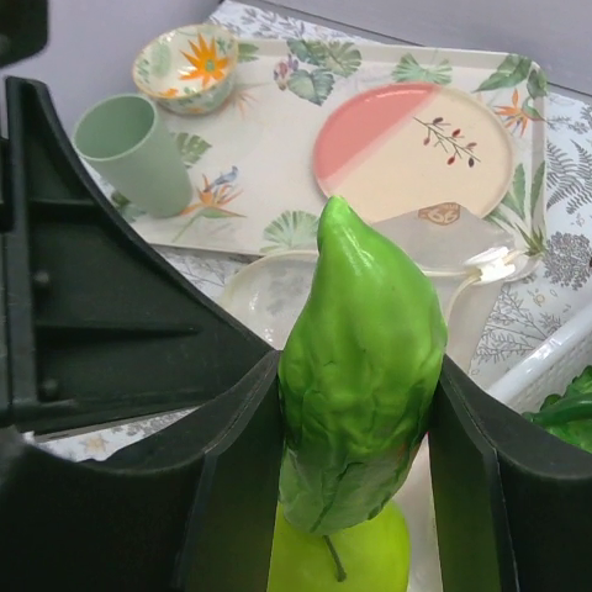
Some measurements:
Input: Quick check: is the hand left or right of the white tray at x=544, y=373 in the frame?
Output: Left
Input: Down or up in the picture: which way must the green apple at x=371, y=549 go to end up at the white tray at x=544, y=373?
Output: Up
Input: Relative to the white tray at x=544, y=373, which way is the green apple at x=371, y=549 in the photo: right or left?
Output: Left
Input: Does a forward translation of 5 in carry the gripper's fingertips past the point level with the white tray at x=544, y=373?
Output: Yep
